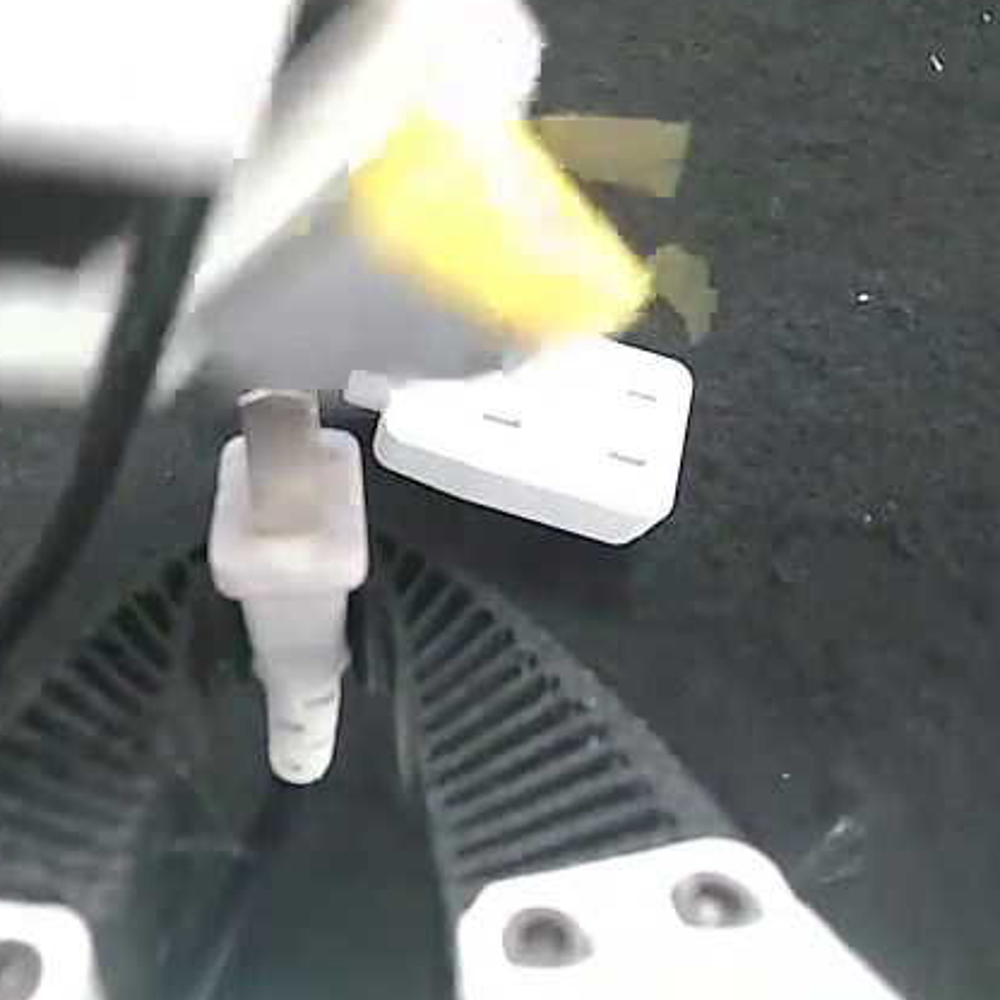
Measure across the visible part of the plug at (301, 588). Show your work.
Real size: about 1.5 cm
Endpoints: (215, 588), (356, 588)
Apparent size = 356 - 215 = 141 px
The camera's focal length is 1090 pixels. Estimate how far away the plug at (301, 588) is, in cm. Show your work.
Depth = focal length * real size / apparent size = 1090 * 1.5 / 141 = 11.6 cm
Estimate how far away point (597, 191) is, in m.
0.21
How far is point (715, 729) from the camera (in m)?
0.18
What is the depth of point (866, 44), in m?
0.24
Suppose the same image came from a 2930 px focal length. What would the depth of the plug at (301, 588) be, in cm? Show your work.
Depth = focal length * real size / apparent size = 2930 * 1.5 / 141 = 31.2 cm
